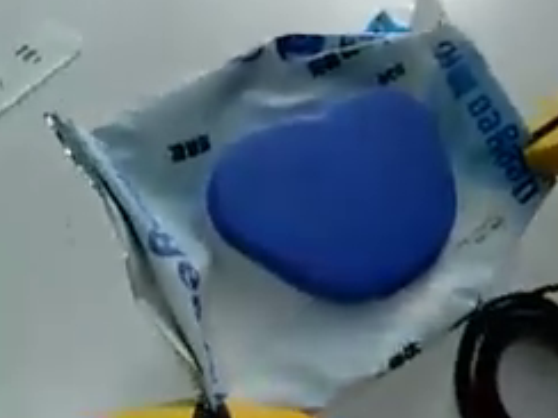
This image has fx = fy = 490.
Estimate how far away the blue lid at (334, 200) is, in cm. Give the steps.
Physical size ≈ 6.5 cm
Endpoints: (304, 118), (370, 298)
Size in the image = √((370 - 304)² + (298 - 118)²) = 192 px
Distance from the camera = focal length × physical size / size in the image = 490 × 6.5 / 192 = 16.6 cm
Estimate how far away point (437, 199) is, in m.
0.171
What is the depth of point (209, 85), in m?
0.160
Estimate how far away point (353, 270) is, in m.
0.146
